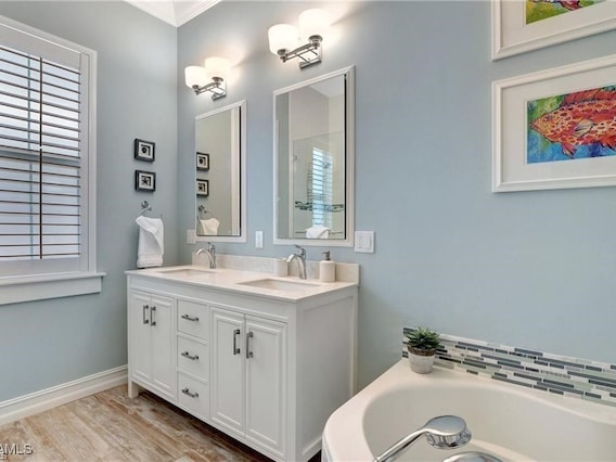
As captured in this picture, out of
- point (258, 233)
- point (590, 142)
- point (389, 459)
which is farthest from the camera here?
point (258, 233)

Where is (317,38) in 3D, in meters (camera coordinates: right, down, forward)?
(0.05, -1.15, 2.00)

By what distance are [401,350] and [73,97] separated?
2.76m

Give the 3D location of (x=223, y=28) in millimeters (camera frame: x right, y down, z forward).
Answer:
(-673, -1618, 2665)

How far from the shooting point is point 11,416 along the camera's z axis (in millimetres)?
2108

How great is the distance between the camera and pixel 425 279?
1708mm

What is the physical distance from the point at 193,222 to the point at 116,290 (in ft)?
2.64

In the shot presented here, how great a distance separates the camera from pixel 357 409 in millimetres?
1286

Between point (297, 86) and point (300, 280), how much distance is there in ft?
4.15

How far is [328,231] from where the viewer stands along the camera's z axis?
2060mm

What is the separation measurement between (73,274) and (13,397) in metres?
0.83

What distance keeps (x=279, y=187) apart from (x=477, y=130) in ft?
4.09

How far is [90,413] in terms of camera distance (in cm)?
222

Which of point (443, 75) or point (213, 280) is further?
point (213, 280)

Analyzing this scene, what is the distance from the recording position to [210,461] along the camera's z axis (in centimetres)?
177

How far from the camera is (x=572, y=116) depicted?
136 centimetres

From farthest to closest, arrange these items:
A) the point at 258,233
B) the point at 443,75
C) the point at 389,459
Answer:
1. the point at 258,233
2. the point at 443,75
3. the point at 389,459

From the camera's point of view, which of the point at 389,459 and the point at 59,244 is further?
the point at 59,244

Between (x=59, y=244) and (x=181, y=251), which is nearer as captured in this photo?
(x=59, y=244)

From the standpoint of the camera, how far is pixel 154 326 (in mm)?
2242

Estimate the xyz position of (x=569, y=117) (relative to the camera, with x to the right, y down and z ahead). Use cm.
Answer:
(106, -46, 137)

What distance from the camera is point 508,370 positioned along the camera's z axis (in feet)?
4.89

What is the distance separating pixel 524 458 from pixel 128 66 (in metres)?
3.54
